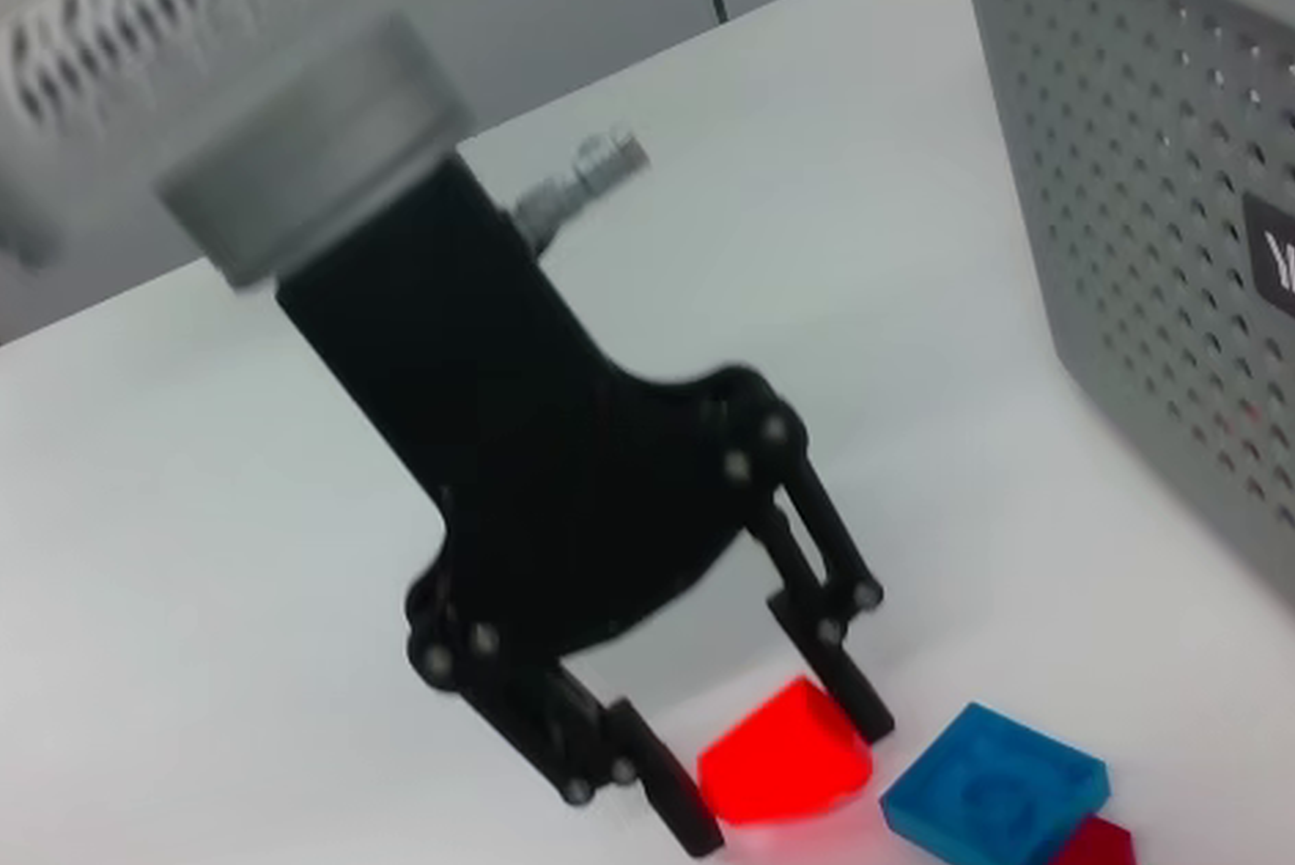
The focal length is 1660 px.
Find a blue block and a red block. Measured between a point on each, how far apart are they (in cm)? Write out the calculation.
Blue block: at (1000, 794), depth ≈ 33.6 cm
Red block: at (791, 762), depth ≈ 35.1 cm
Difference across the image ≈ 3.9 cm
Depth difference = 35.1 - 33.6 = 1.5 cm
Total distance = sqrt(difference across the image^2 + depth difference^2) = sqrt(3.9^2 + 1.5^2) = 4.2 cm
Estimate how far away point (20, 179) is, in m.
0.227
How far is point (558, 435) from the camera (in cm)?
29.1
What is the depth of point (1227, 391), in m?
0.334
